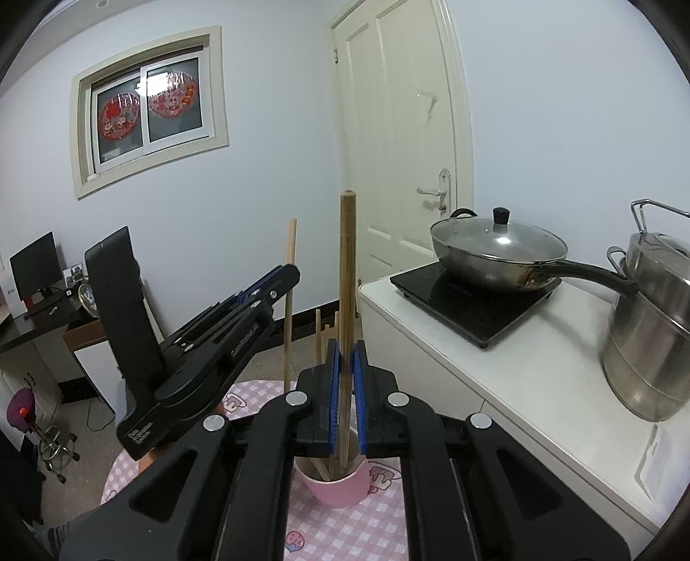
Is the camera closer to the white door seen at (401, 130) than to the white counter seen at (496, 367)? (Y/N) N
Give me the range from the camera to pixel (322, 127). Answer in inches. Around 56.8 inches.
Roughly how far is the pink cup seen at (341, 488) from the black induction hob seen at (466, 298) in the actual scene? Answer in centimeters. Around 40.4 centimeters, point to point.
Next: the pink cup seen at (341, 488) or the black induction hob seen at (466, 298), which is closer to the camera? Should be the pink cup.
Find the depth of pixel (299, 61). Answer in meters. Somewhere near 1.214 meters.
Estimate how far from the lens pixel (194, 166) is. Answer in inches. It's about 48.6 inches away.
